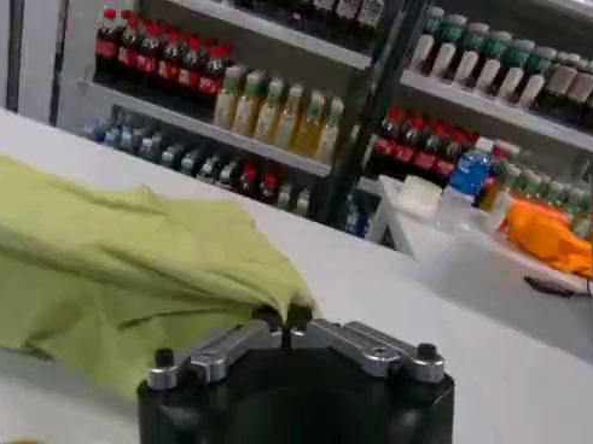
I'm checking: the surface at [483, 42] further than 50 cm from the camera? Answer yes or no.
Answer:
Yes.
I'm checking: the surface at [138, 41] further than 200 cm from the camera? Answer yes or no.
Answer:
No.
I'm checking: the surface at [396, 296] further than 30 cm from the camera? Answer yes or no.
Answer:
Yes.
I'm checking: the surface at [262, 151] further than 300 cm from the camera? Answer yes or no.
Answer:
No.
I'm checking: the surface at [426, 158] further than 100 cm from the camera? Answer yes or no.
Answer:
Yes.
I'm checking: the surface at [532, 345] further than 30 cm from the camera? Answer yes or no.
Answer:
Yes.
